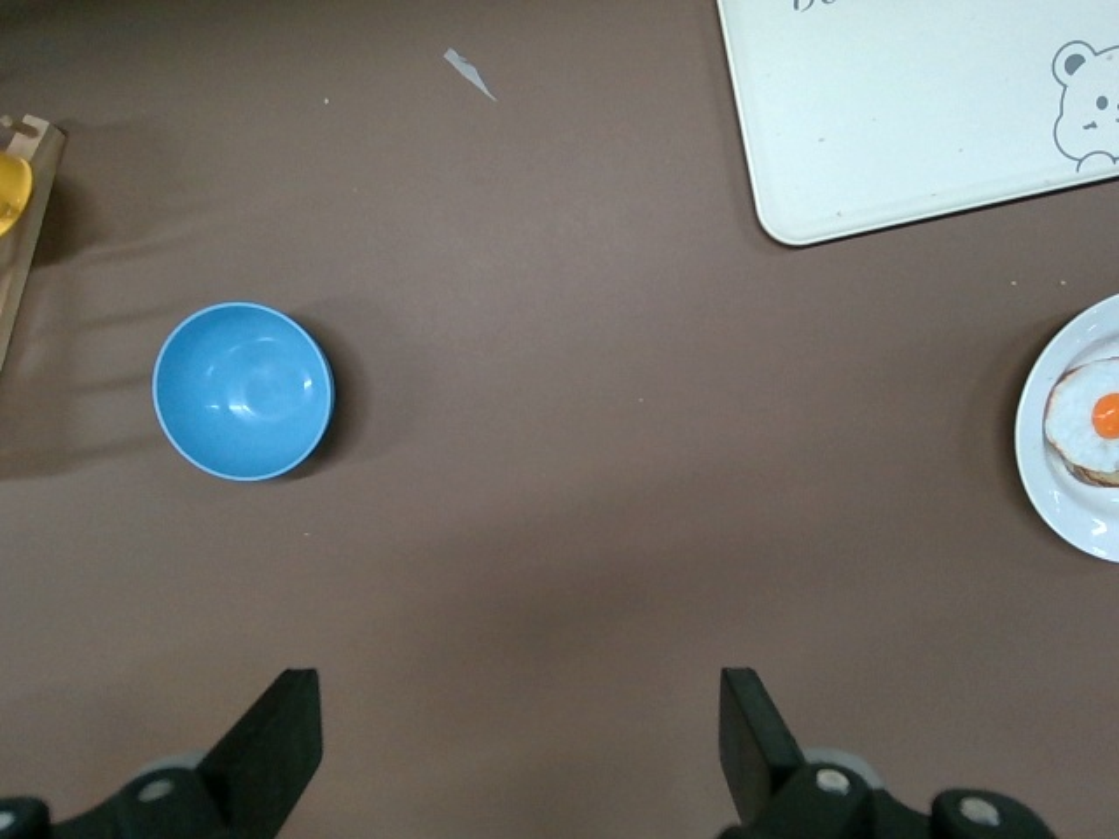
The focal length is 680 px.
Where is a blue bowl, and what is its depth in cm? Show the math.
Position in the image: (242, 385)
Endpoints: (243, 303), (243, 479)
Apparent size = 479 − 303 = 176 px
Physical size ≈ 13.6 cm
Depth = focal length × physical size / apparent size = 680 × 13.6 / 176 = 52.5 cm
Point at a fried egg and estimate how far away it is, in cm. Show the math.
Position in the image: (1081, 411)
Endpoints: (1081, 367), (1081, 478)
Apparent size = 478 − 367 = 111 px
Physical size ≈ 9.0 cm
Depth = focal length × physical size / apparent size = 680 × 9.0 / 111 = 55.1 cm
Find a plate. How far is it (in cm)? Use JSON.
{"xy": [1081, 511], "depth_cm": 54.6}
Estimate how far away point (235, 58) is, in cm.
53.2
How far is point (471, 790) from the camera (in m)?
0.592
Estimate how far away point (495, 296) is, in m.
0.550
